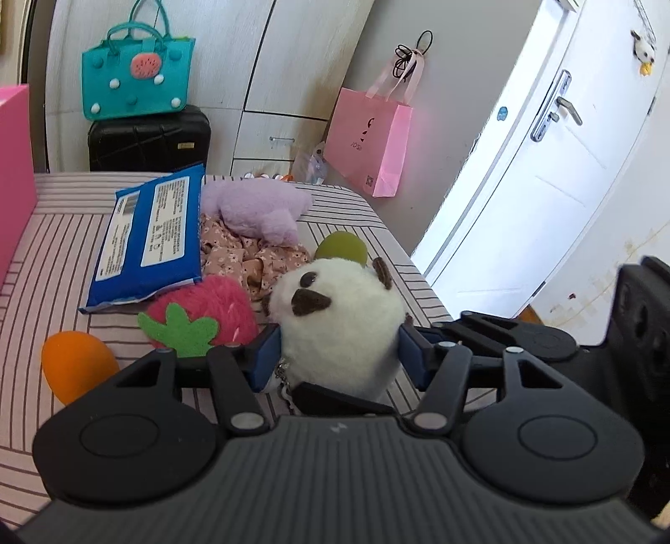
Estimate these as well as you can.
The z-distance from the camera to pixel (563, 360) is 13.1 cm.
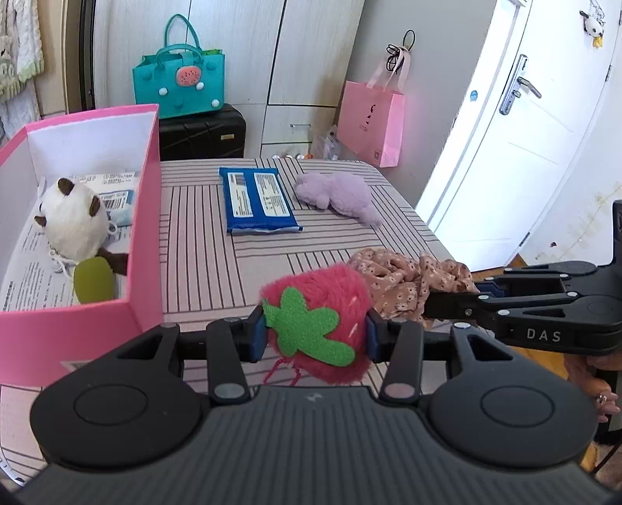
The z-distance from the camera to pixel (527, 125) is 76.9 cm.
